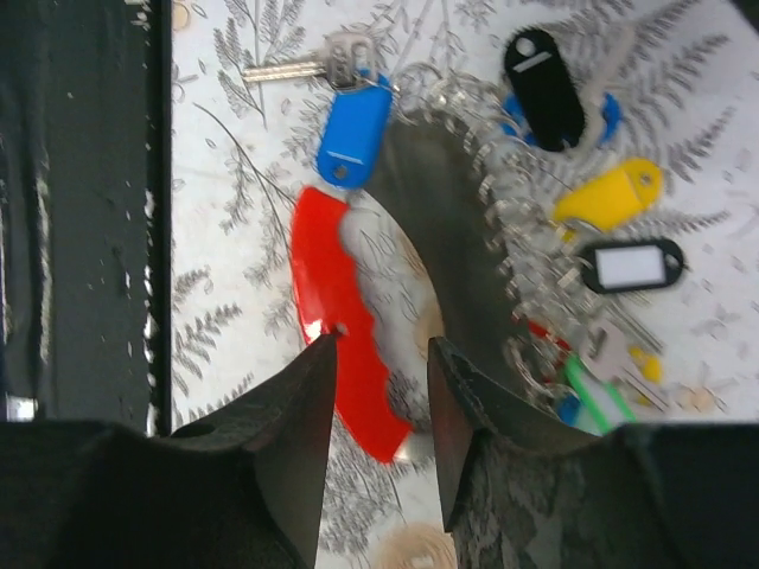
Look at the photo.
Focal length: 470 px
The separation between the fingertips and the yellow tag at <623, 192> measures 12.4 cm.
To grasp the silver key at <605, 355>, the jaws have to slide right.
Along the tool axis, the silver key at <605, 355> sits beyond the tool tip by 2.5 cm.
The forward offset of the blue tag at <359, 115> from the gripper's fingertips along the approach axis is 8.7 cm.
